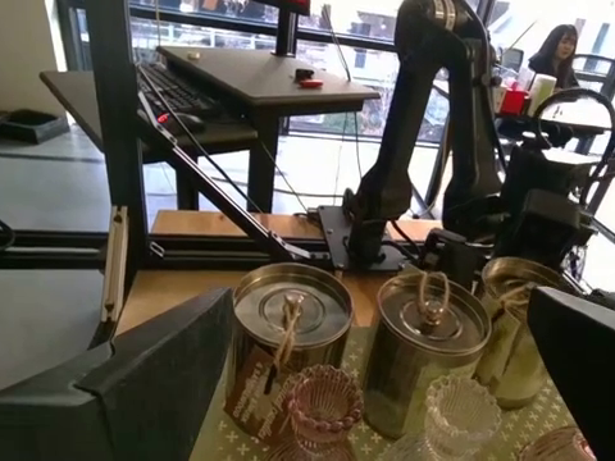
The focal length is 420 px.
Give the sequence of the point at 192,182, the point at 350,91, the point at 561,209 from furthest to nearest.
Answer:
the point at 350,91 > the point at 192,182 > the point at 561,209

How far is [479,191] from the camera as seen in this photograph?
459 millimetres

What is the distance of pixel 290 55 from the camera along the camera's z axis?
4.932 feet

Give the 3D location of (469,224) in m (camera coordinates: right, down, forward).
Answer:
(0.181, -0.006, 0.448)

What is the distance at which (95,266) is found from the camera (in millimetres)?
632

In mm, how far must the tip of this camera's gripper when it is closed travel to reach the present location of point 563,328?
41

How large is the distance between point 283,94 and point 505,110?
65.24 inches

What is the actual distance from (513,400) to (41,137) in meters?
3.512

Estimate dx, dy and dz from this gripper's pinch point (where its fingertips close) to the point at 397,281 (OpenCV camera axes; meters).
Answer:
(0.046, 0.019, 0.198)

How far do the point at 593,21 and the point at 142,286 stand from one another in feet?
14.460

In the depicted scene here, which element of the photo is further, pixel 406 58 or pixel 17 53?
pixel 17 53

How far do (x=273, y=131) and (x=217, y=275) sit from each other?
0.553 metres

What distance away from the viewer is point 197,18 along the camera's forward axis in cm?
314.6

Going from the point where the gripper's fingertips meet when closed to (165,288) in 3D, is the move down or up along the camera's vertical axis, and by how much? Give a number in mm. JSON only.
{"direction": "down", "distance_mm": 65}

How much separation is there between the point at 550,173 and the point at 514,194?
3.9cm

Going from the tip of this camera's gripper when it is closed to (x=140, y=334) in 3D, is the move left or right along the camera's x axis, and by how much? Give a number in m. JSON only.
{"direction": "left", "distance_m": 0.052}

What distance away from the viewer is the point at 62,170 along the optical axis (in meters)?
2.759

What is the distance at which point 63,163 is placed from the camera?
285.3 cm

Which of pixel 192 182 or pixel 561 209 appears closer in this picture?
pixel 561 209

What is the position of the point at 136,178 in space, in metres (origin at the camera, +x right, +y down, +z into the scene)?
(-0.224, -0.069, 0.573)

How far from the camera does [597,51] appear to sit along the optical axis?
11.722 feet

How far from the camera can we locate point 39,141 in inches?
120.65

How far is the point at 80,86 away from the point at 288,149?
226.8 cm

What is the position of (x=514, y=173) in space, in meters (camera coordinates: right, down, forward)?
(0.209, -0.058, 0.399)

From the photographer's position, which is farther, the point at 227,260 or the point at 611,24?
the point at 611,24

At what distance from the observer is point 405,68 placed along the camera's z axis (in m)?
0.521

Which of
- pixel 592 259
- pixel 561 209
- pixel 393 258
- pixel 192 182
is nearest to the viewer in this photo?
pixel 561 209
